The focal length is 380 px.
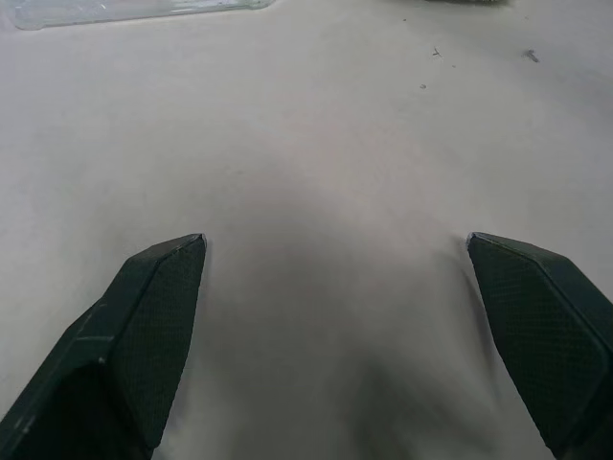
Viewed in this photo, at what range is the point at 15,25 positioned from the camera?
0.587 ft

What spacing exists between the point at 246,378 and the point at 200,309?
21mm

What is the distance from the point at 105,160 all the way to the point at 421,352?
4.53 inches

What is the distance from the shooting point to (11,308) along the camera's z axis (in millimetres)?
96

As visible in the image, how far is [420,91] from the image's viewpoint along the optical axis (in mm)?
152

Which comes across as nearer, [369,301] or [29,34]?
[369,301]

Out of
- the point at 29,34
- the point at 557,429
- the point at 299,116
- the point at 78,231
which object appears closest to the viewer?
the point at 557,429

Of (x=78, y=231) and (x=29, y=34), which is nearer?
(x=78, y=231)

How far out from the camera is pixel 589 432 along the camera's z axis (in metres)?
0.061

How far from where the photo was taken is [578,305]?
62mm

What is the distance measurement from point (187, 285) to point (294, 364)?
1.24 inches

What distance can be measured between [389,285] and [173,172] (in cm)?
7.7

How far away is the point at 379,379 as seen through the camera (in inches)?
3.43

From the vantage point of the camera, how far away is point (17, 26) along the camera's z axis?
179 millimetres

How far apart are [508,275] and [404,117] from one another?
8.1 cm

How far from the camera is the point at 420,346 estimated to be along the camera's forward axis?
3.60 inches

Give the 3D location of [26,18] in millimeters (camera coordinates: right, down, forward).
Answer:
(-137, -104, 182)

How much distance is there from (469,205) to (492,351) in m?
0.046

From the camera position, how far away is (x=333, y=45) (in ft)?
0.567

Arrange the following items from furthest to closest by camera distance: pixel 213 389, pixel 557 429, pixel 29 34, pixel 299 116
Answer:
pixel 29 34 > pixel 299 116 > pixel 213 389 > pixel 557 429

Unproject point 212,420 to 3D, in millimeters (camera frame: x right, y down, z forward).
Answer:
(-21, 41, 82)

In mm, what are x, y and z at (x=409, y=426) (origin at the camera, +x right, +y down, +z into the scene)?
(22, 43, 82)

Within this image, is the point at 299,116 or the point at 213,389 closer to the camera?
the point at 213,389
